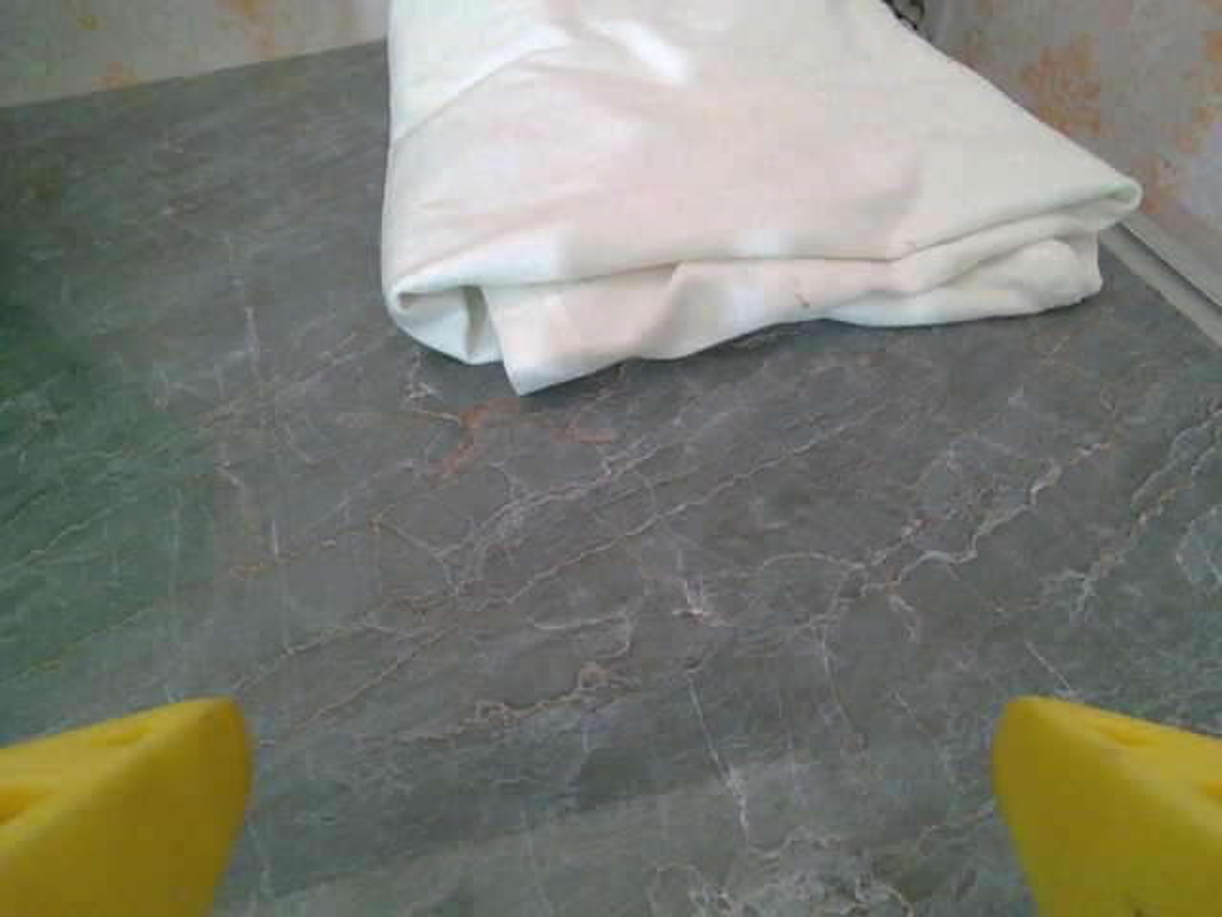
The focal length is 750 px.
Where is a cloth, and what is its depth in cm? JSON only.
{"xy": [625, 180], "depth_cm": 22.2}
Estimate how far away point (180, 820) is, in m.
0.081
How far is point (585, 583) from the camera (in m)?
0.174
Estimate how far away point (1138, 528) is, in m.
0.176
